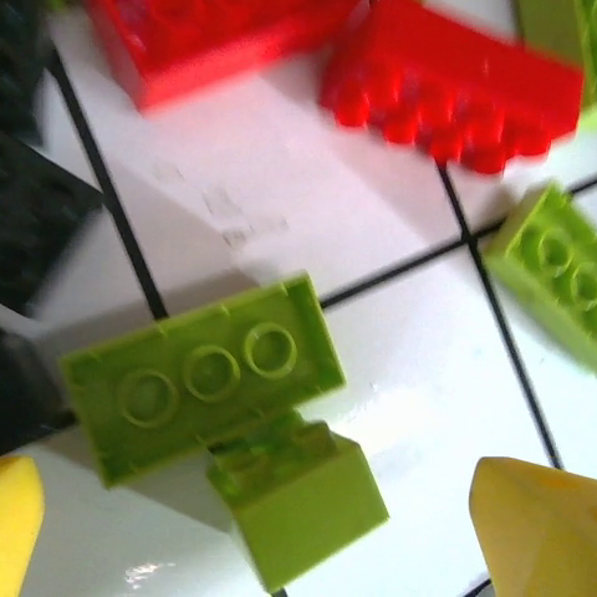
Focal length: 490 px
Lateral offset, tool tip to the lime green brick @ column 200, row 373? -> 13 millimeters to the left
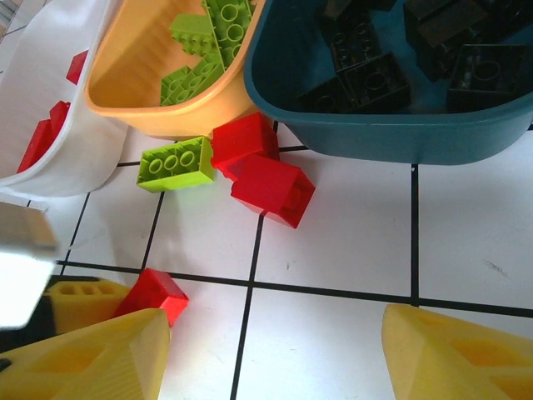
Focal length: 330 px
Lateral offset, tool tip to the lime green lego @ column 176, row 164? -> 73 millimeters to the left
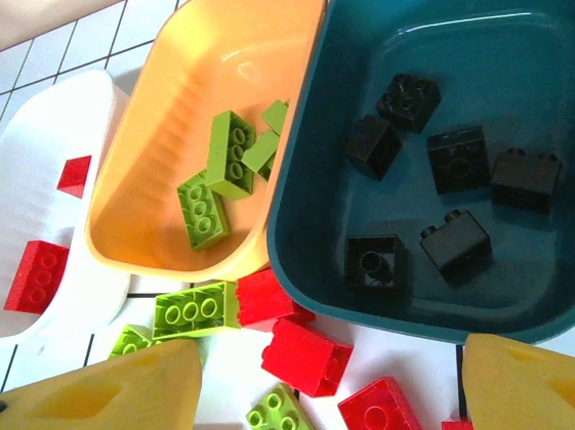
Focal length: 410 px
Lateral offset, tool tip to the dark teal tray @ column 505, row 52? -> 124 millimeters to the right
